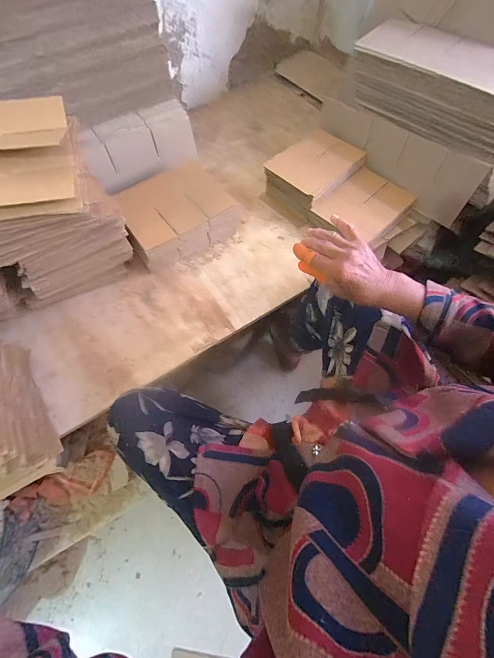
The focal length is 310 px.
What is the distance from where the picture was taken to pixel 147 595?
0.71 m

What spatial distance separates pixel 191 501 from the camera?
0.44m

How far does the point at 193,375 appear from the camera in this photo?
0.92 m

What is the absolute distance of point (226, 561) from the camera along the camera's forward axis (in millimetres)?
411

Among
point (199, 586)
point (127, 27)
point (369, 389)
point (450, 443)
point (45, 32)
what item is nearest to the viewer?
point (450, 443)

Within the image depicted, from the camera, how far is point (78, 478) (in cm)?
58.3

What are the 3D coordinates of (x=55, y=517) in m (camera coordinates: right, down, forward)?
(-0.357, 0.351, 0.570)

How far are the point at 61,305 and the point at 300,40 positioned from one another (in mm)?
1138

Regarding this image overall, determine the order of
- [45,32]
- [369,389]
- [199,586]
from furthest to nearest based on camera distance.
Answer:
[199,586] → [45,32] → [369,389]

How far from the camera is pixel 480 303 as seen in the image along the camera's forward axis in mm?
389

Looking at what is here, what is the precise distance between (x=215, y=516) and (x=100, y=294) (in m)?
0.50

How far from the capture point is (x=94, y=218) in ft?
1.70

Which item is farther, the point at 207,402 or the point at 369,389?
the point at 207,402

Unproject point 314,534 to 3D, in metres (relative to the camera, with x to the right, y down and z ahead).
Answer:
(0.044, 0.135, 0.201)

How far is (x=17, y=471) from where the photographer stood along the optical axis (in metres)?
0.45

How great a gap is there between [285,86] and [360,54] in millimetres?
398

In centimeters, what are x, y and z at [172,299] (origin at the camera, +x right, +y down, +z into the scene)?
(-16.1, -6.5, 66.3)

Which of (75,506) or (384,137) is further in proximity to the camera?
(384,137)

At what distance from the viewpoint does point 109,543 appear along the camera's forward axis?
751 mm

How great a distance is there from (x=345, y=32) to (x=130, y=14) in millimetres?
757

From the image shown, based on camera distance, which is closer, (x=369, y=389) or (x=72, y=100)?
(x=369, y=389)

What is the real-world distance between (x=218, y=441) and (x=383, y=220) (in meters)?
0.59

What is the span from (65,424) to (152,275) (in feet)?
1.12
